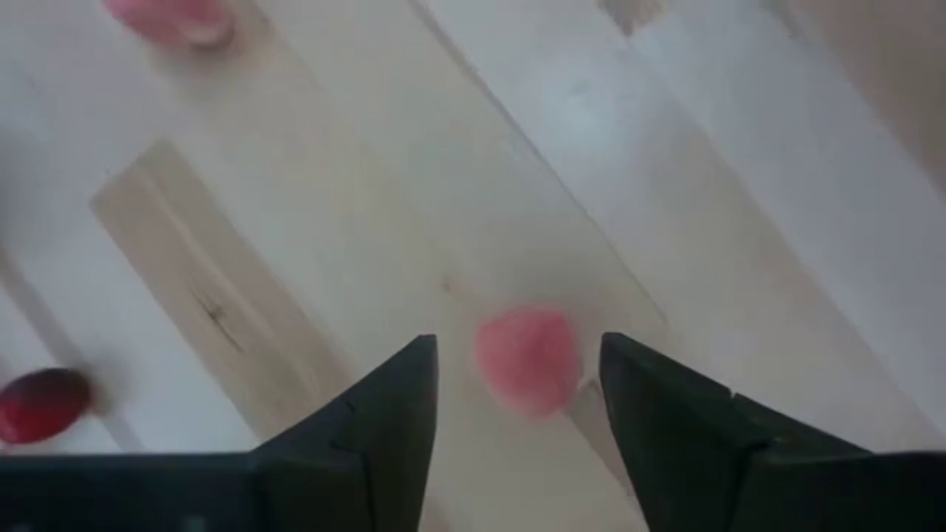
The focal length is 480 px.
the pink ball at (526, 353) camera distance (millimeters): 138
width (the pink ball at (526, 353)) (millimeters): 29
